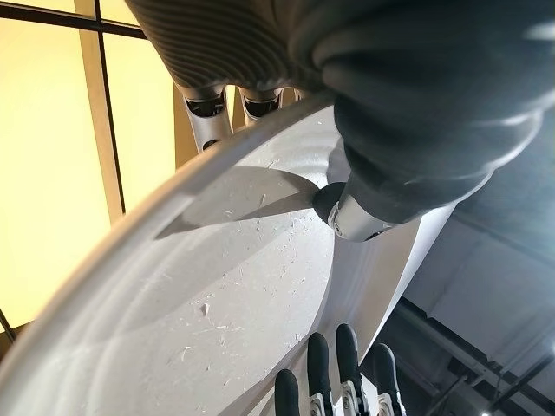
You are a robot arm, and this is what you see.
Question: Is the spot at (322, 202) set back farther from the camera than the spot at (386, 255)?
Answer: no

Question: Is the spot at (261, 255) set back farther from the camera than the spot at (293, 332)?
Answer: no

Question: Is the spot at (218, 304) set back farther from the camera than the spot at (320, 237)?
Answer: no

Question: What is the distance between the camera and the spot at (169, 339)? Tell me briefly.
Answer: Looking through the camera, the spot at (169, 339) is about 11.2 centimeters away.

Question: So how far is the spot at (320, 237) from the spot at (169, 339)? Tell me briefly.
Answer: The distance from the spot at (320, 237) to the spot at (169, 339) is 9.4 centimeters.

